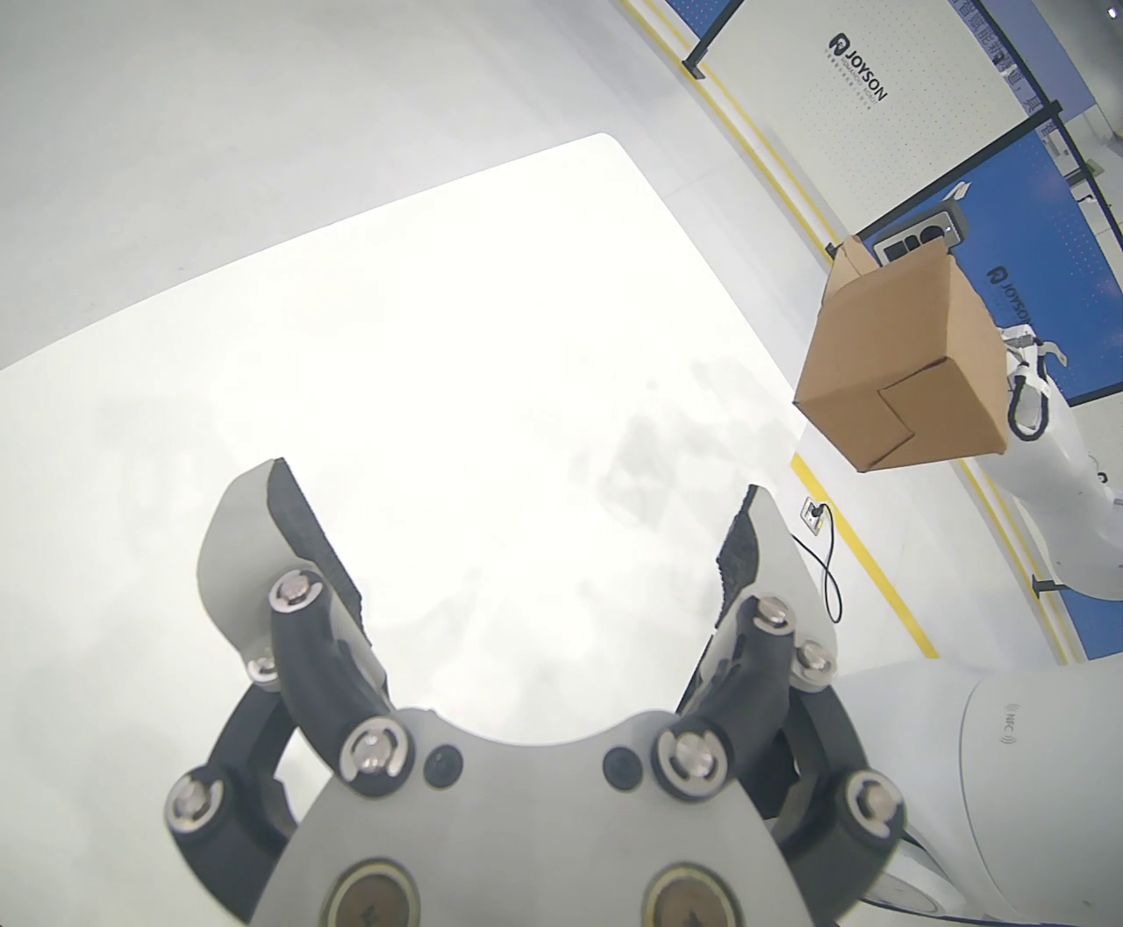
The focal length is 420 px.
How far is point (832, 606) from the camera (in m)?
1.619
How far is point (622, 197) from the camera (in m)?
0.627
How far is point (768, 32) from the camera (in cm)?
206.1
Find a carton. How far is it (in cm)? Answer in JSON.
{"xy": [902, 381], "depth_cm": 21.3}
